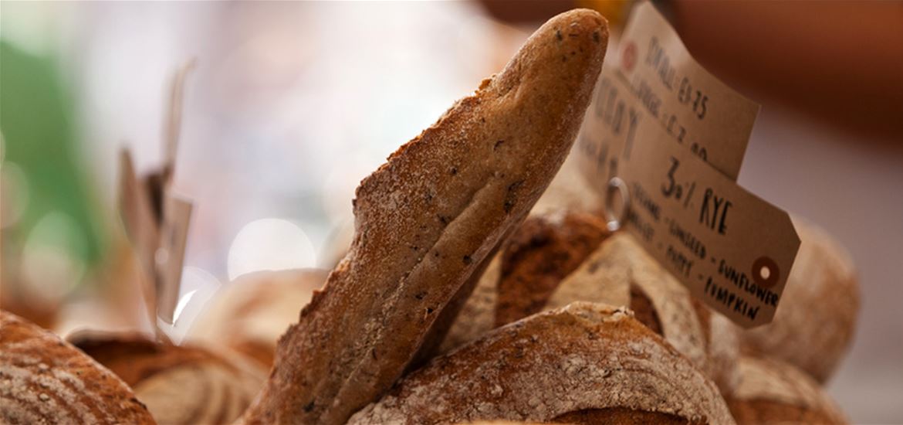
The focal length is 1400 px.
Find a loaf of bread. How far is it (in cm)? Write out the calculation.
Position in the image: (596, 277)
Edge pixels: (499, 261), (735, 327)
Apparent size = sqrt((735 - 499)**2 + (327 - 261)**2) = 245 px
Actual size ~ 12.1 cm
Distance = focal length * actual size / apparent size = 1400 * 12.1 / 245 = 69.1 cm
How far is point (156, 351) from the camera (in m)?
0.752
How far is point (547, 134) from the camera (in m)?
0.528
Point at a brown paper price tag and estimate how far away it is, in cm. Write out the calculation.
Position in the image: (690, 211)
Edge pixels: (596, 99), (776, 304)
Apparent size = sqrt((776 - 596)**2 + (304 - 99)**2) = 273 px
Actual size ~ 13.0 cm
Distance = focal length * actual size / apparent size = 1400 * 13.0 / 273 = 66.7 cm
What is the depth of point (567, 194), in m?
0.879
